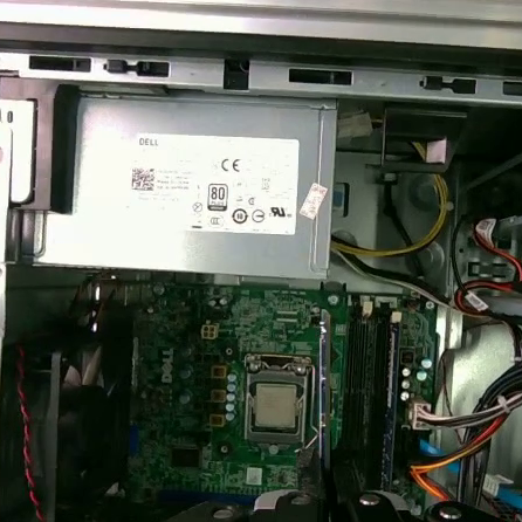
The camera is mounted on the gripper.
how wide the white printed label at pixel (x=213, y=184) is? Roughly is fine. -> 4 cm
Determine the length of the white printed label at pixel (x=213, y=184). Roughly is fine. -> 7 cm
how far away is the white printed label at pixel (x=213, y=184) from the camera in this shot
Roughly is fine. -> 21 cm
